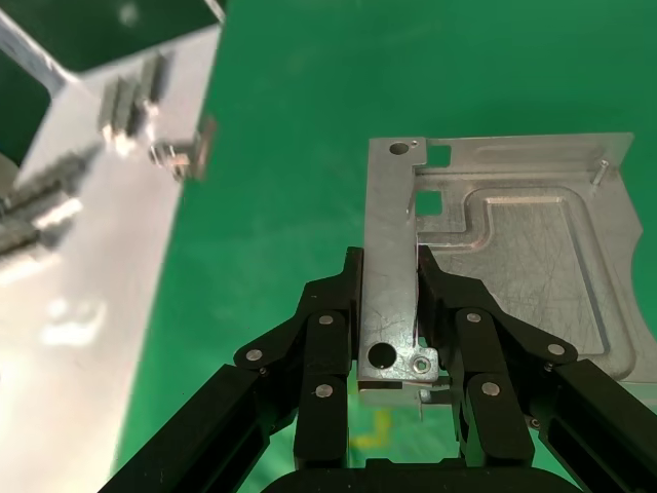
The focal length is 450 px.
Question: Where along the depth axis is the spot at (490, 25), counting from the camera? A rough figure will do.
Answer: Roughly 15 inches

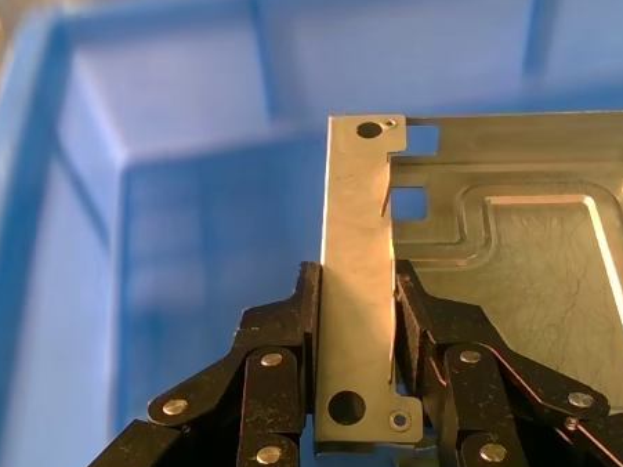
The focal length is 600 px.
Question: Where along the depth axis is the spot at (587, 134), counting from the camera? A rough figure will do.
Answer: Roughly 8 inches

